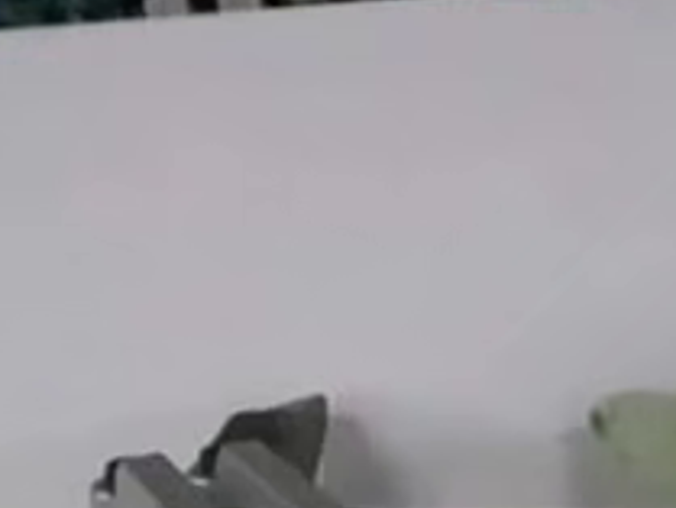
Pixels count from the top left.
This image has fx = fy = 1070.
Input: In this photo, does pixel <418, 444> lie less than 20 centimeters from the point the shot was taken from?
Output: no
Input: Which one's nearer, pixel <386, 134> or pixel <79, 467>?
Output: pixel <79, 467>
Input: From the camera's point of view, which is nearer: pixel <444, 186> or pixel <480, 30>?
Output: pixel <444, 186>
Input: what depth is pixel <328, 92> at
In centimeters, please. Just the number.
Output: 35.1
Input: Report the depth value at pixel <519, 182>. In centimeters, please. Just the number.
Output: 30.5
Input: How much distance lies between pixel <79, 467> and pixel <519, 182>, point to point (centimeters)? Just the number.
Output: 14.0
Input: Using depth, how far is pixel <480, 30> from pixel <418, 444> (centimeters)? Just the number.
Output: 18.5
